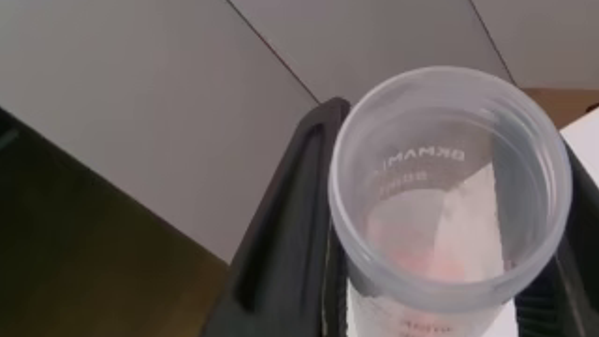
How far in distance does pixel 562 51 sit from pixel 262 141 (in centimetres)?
66.3

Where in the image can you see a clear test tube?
(444,233)

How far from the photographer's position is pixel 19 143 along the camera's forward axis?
10.131 ft

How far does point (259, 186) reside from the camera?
4.339 ft

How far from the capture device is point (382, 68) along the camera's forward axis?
132.1 cm

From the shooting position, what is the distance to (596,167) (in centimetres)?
39.1

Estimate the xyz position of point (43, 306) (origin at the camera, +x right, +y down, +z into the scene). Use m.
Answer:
(-0.860, 0.466, 2.175)

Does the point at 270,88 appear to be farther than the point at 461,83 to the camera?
Yes

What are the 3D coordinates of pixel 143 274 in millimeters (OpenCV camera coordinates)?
(-476, 325, 1948)

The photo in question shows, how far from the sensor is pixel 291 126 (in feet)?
4.411

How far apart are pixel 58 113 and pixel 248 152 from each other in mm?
382

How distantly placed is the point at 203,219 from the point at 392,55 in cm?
53.0

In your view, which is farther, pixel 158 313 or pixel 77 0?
pixel 158 313

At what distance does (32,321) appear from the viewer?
2.162 meters

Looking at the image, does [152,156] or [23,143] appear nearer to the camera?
[152,156]

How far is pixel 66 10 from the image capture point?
3.325 ft

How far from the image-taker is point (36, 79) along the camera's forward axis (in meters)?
1.017

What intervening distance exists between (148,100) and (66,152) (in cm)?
16.7
